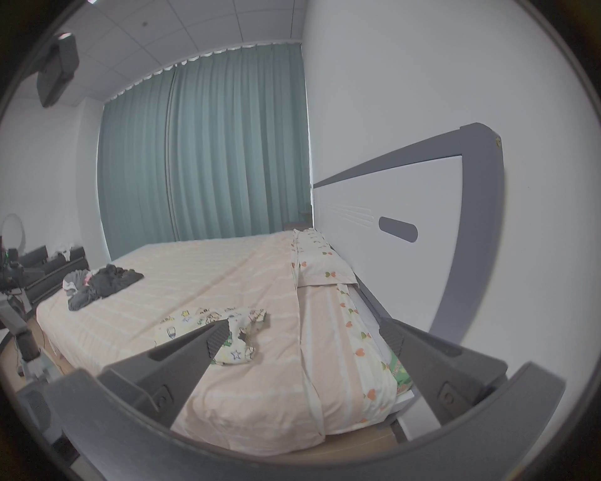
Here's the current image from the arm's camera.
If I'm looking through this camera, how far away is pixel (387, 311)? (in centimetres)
Looks like 40.6 centimetres.
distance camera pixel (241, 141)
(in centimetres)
159.0 centimetres.
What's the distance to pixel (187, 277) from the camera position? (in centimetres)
Around 72.8 centimetres.
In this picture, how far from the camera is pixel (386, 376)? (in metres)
0.250 metres or so.
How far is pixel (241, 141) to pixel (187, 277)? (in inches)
About 62.0 inches apart.
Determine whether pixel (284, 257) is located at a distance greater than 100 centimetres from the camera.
no
